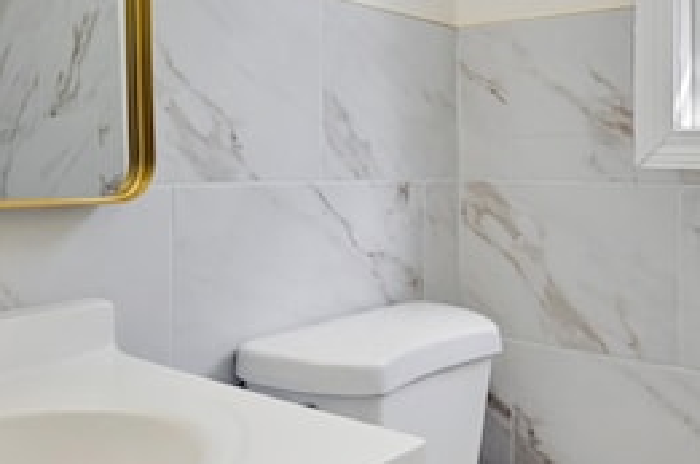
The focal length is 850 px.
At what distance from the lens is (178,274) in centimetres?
118

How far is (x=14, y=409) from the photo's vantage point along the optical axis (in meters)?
0.84

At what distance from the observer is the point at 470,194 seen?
68.3 inches

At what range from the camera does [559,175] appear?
1.61 meters

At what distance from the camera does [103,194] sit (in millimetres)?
1067

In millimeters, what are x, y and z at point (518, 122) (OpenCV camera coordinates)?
(323, -216, 1655)

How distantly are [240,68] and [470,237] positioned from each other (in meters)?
0.69

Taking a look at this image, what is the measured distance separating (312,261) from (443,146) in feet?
1.48

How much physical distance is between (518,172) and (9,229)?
1.00 meters

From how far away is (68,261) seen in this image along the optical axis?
105 cm

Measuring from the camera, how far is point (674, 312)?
1516 mm

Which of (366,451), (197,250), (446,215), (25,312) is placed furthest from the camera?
(446,215)

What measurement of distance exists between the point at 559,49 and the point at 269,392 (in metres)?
0.84

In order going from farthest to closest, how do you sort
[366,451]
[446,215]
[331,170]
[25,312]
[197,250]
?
[446,215] → [331,170] → [197,250] → [25,312] → [366,451]

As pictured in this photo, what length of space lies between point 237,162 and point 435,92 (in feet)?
1.85

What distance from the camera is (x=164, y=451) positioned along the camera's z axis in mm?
801

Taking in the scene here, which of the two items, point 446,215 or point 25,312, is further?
point 446,215

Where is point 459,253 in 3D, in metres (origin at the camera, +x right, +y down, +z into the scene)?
(0.22, 0.04, 1.75)

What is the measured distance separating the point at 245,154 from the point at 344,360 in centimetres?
33

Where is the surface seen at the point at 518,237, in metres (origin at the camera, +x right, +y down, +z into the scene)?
(0.32, 0.01, 1.67)

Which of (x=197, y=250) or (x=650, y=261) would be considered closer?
(x=197, y=250)

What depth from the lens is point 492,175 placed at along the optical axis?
1.70 metres

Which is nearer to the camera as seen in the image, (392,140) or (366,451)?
(366,451)
